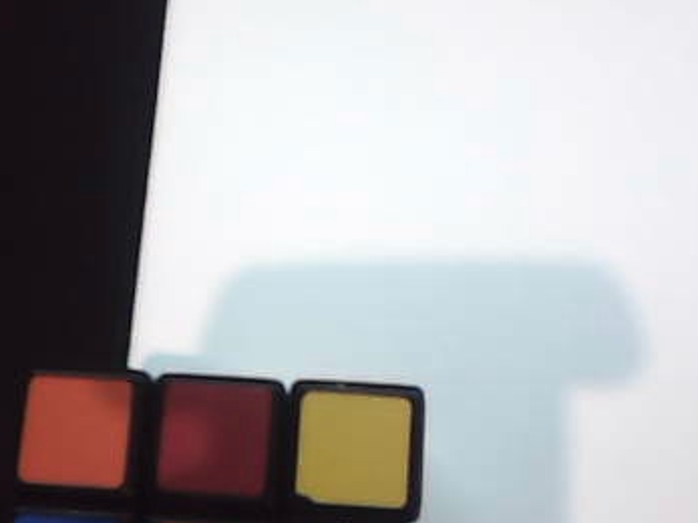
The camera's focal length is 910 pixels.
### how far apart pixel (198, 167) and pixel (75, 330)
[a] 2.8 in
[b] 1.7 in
[b]

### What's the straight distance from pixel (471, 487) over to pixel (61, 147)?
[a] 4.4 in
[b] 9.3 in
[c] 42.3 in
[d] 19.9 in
[a]

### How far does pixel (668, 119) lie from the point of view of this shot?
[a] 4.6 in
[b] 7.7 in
[b]

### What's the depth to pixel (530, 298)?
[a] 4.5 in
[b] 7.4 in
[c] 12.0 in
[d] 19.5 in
[b]

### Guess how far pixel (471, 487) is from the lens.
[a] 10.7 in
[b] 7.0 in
[b]

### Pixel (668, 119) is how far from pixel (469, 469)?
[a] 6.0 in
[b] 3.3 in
[b]

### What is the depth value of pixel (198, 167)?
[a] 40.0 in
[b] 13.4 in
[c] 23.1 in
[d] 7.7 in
[d]

